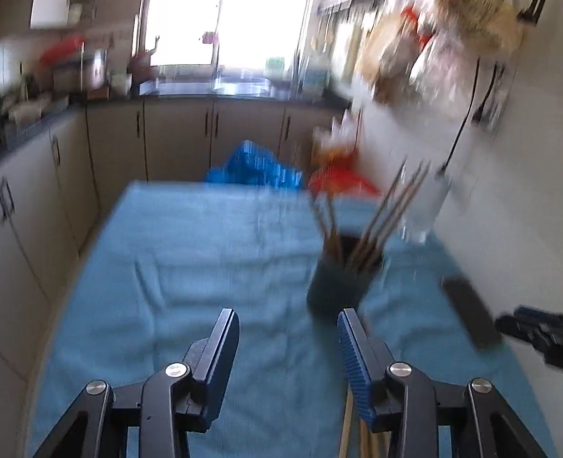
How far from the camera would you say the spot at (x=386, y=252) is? 515 mm.
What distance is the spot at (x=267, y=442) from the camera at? 219 mm.
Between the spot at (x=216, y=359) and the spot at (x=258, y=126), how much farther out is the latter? 1311 mm.
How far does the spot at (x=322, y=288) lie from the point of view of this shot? 342 mm.
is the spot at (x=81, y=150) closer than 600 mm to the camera No.
